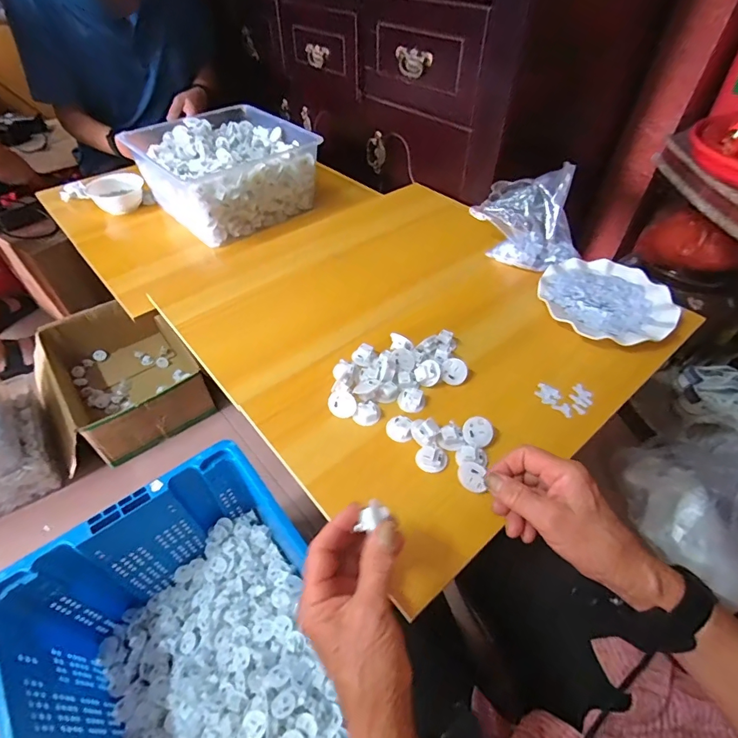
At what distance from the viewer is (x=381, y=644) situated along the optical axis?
10.98 inches

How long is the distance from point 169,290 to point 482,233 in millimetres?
561

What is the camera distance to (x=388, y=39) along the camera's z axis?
818 millimetres

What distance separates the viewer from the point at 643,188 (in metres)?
1.104

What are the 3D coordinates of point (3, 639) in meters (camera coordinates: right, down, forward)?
(-0.497, 0.368, 0.575)

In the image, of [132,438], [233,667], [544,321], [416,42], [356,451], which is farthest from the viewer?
[132,438]

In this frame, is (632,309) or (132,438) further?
(132,438)

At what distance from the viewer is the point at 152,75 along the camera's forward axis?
115.6 centimetres

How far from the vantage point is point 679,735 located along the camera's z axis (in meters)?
0.376

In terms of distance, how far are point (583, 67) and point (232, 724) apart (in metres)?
1.410

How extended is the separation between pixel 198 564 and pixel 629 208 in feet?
4.533

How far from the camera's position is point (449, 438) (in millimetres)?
462

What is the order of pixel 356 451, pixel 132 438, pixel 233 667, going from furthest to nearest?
pixel 132 438, pixel 233 667, pixel 356 451

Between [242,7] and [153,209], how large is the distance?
69.5cm

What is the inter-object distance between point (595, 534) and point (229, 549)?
2.284ft

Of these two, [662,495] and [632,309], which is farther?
[662,495]

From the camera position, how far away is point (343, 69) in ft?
3.298

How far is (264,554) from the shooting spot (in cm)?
79.7

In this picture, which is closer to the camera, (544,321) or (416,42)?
(544,321)

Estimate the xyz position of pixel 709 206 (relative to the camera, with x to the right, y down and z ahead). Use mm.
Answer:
(672, -321, 836)

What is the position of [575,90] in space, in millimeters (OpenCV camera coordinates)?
(495, -667, 1012)

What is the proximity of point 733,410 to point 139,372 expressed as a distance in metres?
1.603

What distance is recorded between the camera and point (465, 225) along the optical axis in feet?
2.679
